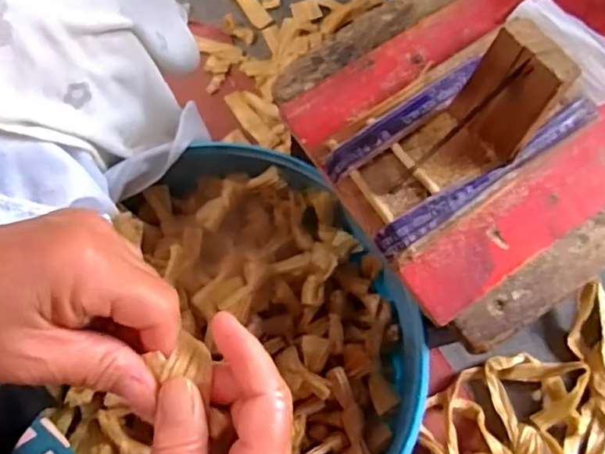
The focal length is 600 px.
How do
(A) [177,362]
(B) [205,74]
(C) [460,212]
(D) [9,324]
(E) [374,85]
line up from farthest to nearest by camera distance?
(B) [205,74]
(E) [374,85]
(C) [460,212]
(A) [177,362]
(D) [9,324]

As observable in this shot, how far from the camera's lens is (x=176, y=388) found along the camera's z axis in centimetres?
25.8

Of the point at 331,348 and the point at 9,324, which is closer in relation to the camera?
the point at 9,324

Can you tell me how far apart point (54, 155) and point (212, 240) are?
13.7cm

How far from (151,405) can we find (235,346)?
45mm

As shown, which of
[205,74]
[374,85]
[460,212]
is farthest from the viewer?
[205,74]

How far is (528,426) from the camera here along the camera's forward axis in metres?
0.729

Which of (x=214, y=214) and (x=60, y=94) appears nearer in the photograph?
(x=60, y=94)

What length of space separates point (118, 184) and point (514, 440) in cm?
54.8

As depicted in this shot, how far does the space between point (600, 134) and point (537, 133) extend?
54mm

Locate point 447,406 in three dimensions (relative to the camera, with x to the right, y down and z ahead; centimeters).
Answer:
(17.8, 22.1, 74.3)

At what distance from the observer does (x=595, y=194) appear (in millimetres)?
373

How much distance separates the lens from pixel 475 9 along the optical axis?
0.406m

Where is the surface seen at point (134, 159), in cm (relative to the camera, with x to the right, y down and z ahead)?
(-12.6, -5.0, 44.7)

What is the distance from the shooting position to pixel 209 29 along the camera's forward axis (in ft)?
2.878

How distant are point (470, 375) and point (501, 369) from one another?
0.125 feet

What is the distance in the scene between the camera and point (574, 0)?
16.24 inches

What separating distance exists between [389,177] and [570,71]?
11.0cm

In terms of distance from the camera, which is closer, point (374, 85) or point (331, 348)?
point (374, 85)

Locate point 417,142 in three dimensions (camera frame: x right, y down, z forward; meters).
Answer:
(0.069, -0.051, 0.357)

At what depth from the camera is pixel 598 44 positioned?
1.277 ft

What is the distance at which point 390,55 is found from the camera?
1.284 feet

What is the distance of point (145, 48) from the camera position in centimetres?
43.5
